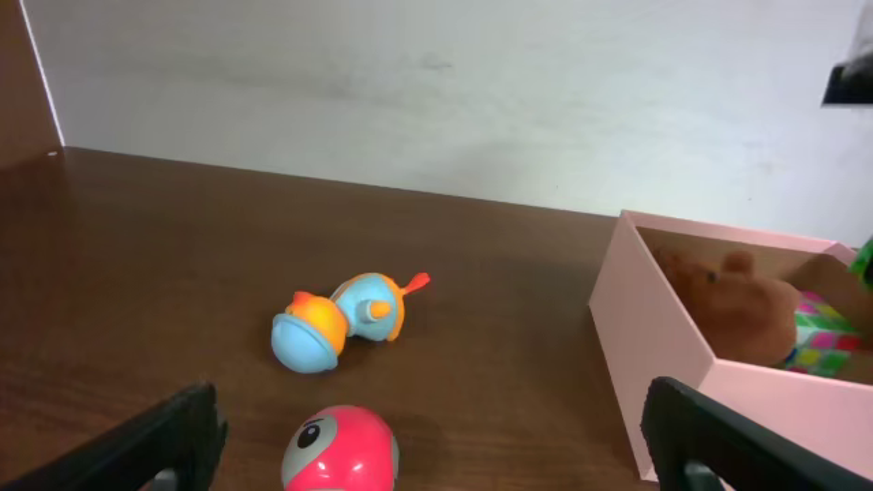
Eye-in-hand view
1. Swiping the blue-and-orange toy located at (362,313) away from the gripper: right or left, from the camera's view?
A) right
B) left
B) left
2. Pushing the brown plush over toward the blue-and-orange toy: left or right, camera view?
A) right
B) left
B) left
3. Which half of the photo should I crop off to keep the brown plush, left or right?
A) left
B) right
A) left
